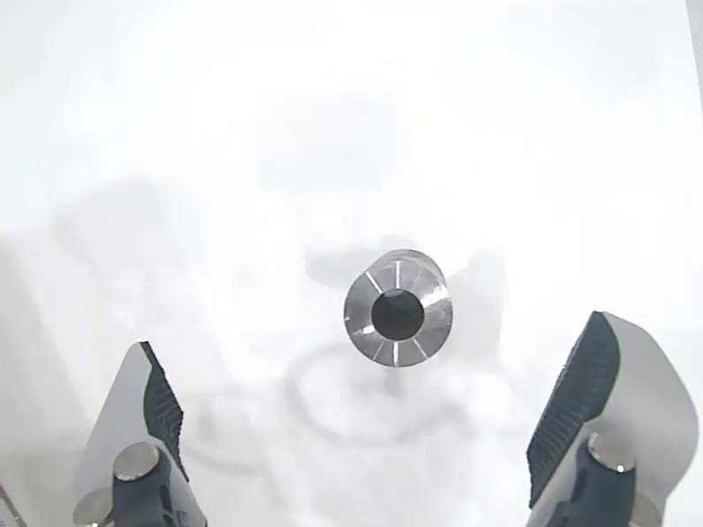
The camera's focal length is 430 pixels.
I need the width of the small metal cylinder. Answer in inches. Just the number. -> 1.5
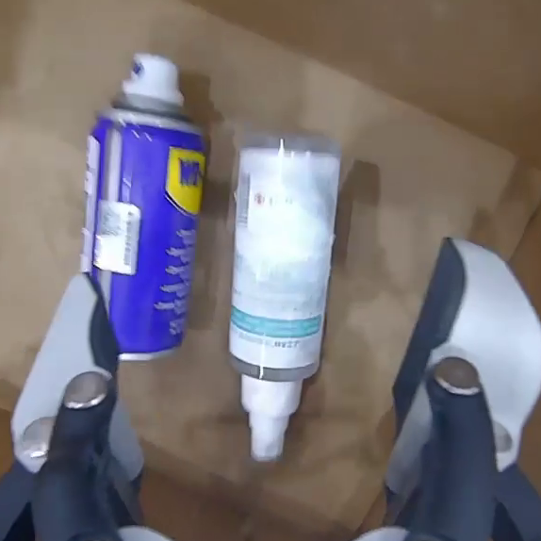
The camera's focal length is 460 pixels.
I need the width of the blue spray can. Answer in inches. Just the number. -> 1.7
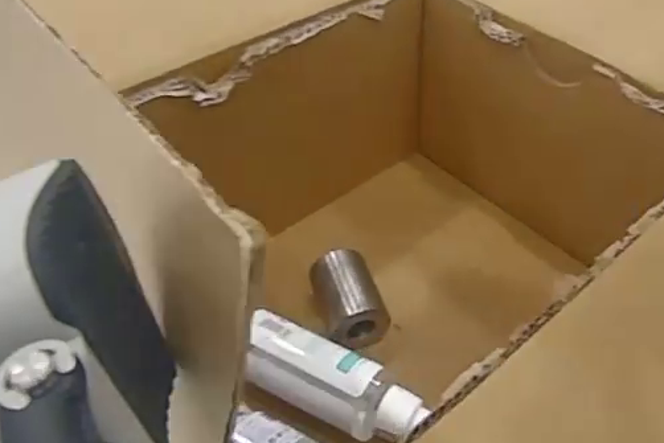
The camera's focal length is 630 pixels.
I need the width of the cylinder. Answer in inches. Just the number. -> 1.6
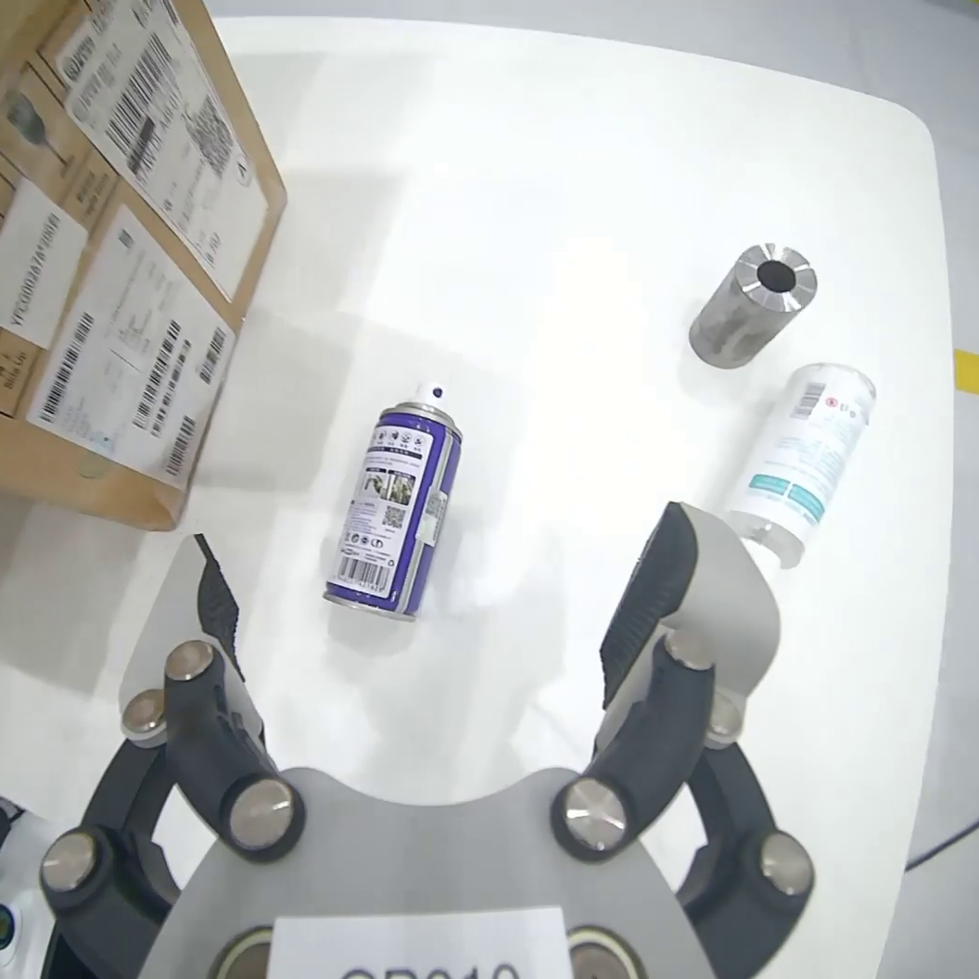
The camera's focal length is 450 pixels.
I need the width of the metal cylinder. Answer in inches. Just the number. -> 1.4
